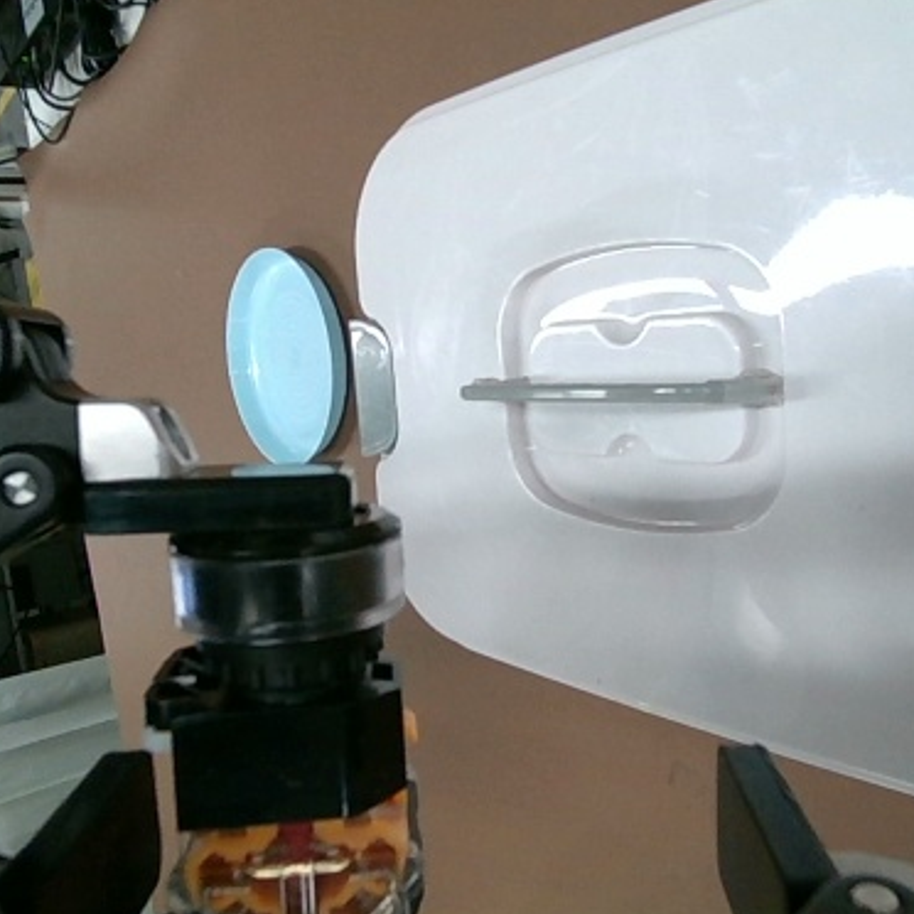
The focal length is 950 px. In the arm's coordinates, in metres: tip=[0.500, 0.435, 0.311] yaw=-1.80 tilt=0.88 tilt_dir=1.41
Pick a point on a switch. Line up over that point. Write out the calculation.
Switch: at (286, 750)
Going straight down, the gripper lands at: (437, 765)
Gap right in the picture ≈ 0.001 m
Gap up in the picture ≈ 0.014 m
Picture right, in the arm's axes = (cos(yaw), sin(yaw)) = (cos(-1.80), sin(-1.80)) = (-0.227, -0.974)
Picture up, in the arm's axes = (-sin(yaw), cos(yaw)) = (0.974, -0.227)
Move = gap right × picture right + gap up × picture up = 0.001 × (-0.227, -0.974) + 0.014 × (0.974, -0.227) = (0.013, -0.004) m
Goal = tip + move = (0.500, 0.435) + (0.013, -0.004) = (0.513, 0.431) m
Length of the move = √(0.013² + (-0.004)²) = 0.014 m
Already lined up (within 0.02 m)? 0.014 < 0.02, so yes
